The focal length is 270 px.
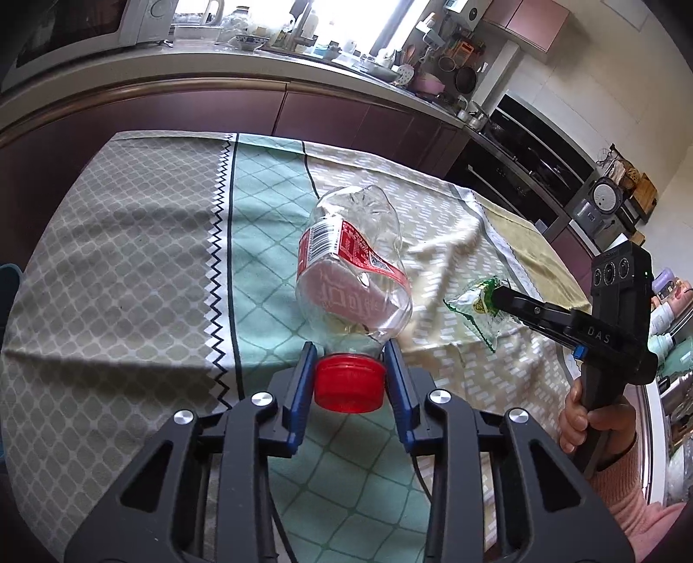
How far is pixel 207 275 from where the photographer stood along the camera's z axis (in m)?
0.148

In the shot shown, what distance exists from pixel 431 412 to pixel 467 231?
0.316 m

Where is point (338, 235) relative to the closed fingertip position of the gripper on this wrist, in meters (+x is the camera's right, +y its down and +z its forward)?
(-0.005, -0.057, 0.000)

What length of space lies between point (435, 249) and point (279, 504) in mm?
257

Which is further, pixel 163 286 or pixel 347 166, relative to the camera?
pixel 347 166

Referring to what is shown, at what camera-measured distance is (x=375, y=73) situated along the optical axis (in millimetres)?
1102

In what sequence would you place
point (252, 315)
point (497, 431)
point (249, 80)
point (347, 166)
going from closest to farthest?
point (497, 431), point (252, 315), point (347, 166), point (249, 80)

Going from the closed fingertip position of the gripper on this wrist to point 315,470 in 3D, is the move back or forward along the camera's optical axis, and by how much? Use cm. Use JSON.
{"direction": "back", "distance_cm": 2.8}

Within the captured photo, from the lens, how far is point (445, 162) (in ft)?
5.085

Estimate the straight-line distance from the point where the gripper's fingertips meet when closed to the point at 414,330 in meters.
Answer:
0.071

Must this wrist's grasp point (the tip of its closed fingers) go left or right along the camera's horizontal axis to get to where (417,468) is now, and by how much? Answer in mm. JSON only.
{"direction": "right", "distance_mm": 39}

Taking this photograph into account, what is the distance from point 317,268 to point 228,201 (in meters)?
0.124

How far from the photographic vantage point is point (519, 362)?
0.221 metres

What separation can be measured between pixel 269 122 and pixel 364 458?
25.50 inches

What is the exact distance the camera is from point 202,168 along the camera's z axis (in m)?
0.208

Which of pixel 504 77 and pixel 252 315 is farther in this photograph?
pixel 504 77

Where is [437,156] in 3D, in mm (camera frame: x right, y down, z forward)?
(560, -784, 1497)

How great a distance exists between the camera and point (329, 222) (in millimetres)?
138

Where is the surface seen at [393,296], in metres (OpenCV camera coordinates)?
(0.021, 0.008, 0.127)

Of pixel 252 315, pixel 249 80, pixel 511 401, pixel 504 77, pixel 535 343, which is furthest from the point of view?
pixel 504 77

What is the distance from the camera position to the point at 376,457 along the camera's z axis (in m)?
0.118

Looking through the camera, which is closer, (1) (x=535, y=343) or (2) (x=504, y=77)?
(1) (x=535, y=343)

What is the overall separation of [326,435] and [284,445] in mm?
63

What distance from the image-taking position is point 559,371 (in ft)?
0.809

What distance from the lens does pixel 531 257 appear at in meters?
0.437

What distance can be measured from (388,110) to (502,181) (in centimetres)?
105.1

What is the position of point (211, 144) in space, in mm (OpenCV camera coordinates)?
(-149, -146, 234)
